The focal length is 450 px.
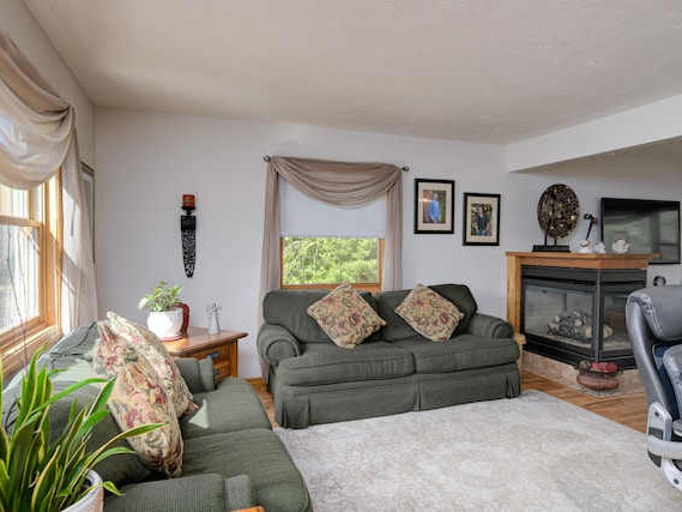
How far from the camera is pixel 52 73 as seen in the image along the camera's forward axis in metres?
2.69

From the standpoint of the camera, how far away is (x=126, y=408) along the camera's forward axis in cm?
155

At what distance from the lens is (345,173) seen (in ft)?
14.9

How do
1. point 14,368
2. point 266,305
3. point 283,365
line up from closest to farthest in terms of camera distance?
point 14,368
point 283,365
point 266,305

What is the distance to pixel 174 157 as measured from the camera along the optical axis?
4.14 meters

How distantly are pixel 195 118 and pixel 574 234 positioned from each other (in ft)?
14.8

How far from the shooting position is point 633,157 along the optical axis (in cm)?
569

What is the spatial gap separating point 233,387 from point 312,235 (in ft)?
6.95

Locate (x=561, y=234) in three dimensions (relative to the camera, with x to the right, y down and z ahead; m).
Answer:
(2.64, -0.26, 5.35)

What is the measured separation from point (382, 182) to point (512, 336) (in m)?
1.94

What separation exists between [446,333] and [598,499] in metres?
1.79

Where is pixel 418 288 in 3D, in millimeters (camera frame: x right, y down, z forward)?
(746, 309, 4309)

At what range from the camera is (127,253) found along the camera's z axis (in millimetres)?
4048

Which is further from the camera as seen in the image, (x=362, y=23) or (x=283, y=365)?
(x=283, y=365)

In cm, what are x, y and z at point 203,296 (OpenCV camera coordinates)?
(-127, 38, 424)

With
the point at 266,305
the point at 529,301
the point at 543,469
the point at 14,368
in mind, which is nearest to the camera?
the point at 14,368

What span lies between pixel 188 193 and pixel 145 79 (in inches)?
45.5

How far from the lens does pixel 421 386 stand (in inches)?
142

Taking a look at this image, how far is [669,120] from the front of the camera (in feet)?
11.0

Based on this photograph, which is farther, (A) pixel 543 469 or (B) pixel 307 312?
(B) pixel 307 312

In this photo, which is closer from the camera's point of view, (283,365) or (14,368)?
(14,368)

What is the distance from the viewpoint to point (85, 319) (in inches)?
110

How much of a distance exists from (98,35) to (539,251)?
4408 mm
